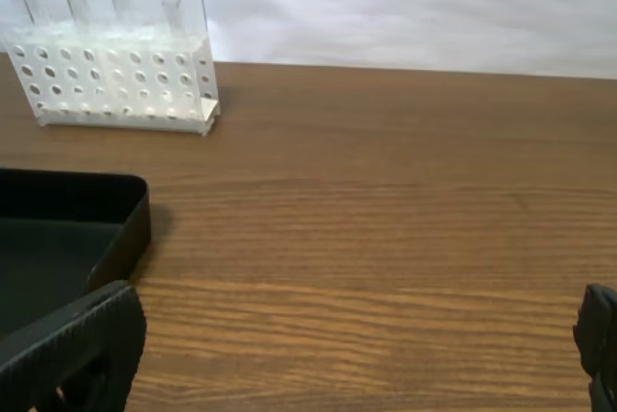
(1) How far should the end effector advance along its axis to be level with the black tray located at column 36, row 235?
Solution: roughly 16.3 cm
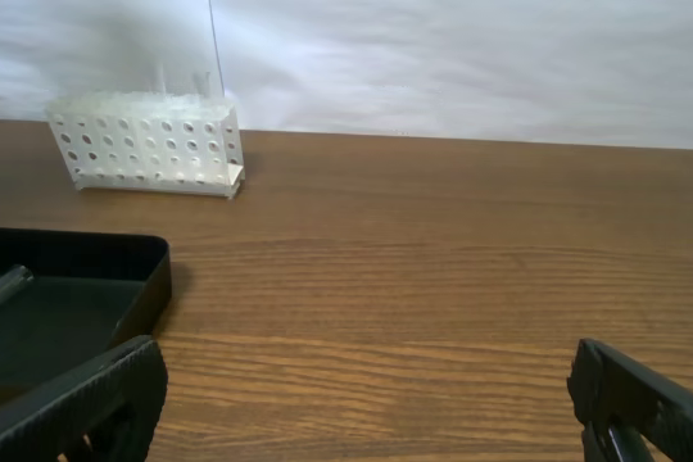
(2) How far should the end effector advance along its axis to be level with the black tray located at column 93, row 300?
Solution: roughly 15.6 cm
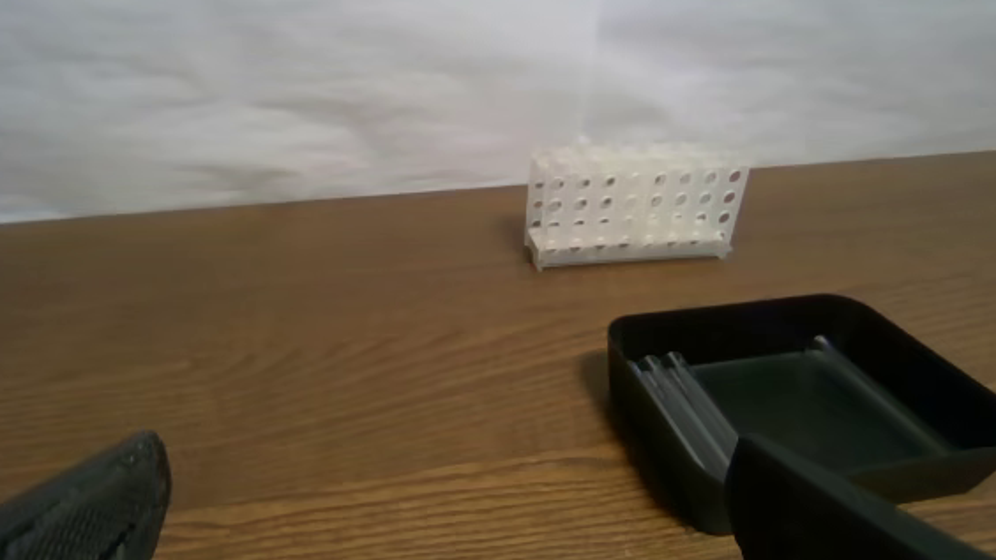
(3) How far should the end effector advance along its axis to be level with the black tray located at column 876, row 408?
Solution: roughly 20.5 cm
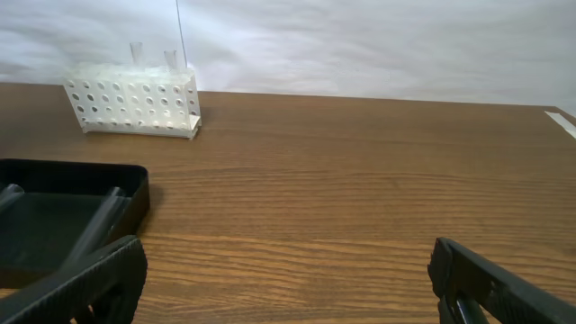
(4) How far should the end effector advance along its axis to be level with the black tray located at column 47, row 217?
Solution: roughly 14.2 cm
